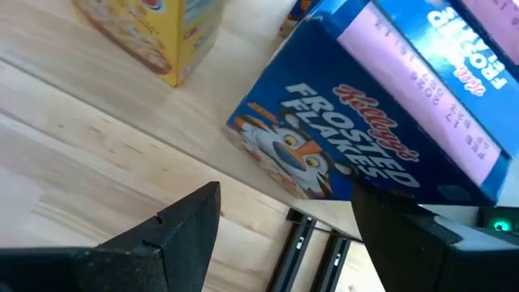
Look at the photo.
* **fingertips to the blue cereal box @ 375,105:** Right: 0.018 m, up: 0.042 m, back: 0.029 m.
